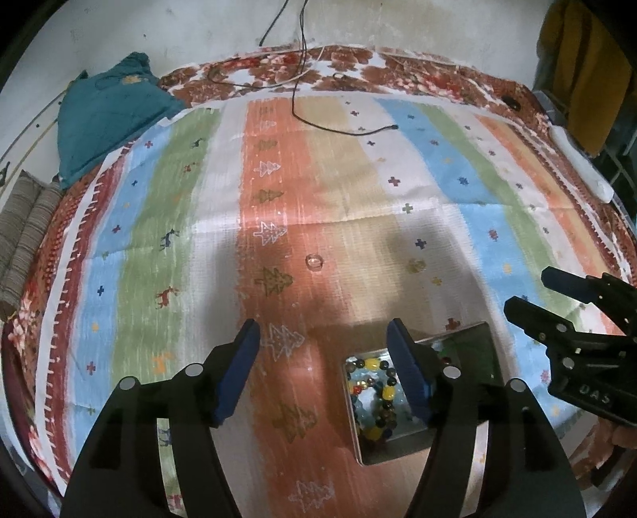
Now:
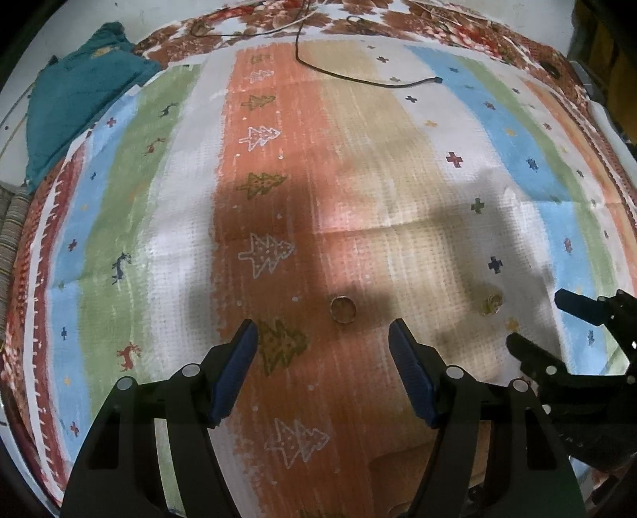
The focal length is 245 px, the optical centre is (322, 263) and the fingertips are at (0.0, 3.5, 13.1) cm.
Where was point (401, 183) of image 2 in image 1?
[354, 196]
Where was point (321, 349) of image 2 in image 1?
[300, 286]
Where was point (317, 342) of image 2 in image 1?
[299, 280]
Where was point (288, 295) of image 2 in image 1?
[282, 255]
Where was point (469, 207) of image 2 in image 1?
[400, 209]
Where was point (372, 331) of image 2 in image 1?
[332, 276]
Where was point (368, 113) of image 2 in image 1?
[338, 155]
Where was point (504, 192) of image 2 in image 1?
[429, 199]
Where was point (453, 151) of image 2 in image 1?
[394, 176]
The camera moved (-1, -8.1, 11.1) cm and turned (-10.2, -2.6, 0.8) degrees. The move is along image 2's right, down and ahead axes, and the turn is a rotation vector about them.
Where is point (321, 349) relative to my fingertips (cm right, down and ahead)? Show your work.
Match in image 1: (300, 286)
Lens distortion: small
With the camera's turn undone = (300, 286) rotated by (10.2, 2.6, -0.8) degrees = (311, 242)
Disparity in y = 242 - 349 = -107 px
Pixels from centre = 242 - 263 = -21 px
Depth = (focal length · move down - pixels from centre · move ahead) / disparity = (245 · (-8.1) - (-21) · 11.1) / (-107) = (-1984.5 - (-233.1)) / (-107) = -1751.4 / (-107) = 16.4 cm
Right of the camera ≈ -0.1 cm
Down from the camera ≈ 6.0 cm
From the fingertips = (right, down, depth) - fingertips = (-0.1, 6.0, 16.4) - (0.0, 3.5, 13.1) = (-0.1, 2.5, 3.3) cm
Is that point where the fingertips would close? no
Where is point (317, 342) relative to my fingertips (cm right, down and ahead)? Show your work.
Match in image 1: (299, 280)
Lens distortion: small
With the camera's turn undone = (299, 280) rotated by (10.2, 2.6, -0.8) degrees = (310, 237)
Disparity in y = 237 - 342 = -105 px
Pixels from centre = 237 - 263 = -26 px
Depth = (focal length · move down - pixels from centre · move ahead) / disparity = (245 · (-8.1) - (-26) · 11.1) / (-105) = (-1984.5 - (-288.6)) / (-105) = -1695.9 / (-105) = 16.2 cm
Right of the camera ≈ -0.3 cm
Down from the camera ≈ 5.4 cm
From the fingertips = (right, down, depth) - fingertips = (-0.3, 5.4, 16.2) - (0.0, 3.5, 13.1) = (-0.3, 1.9, 3.1) cm
Is that point where the fingertips would close? no
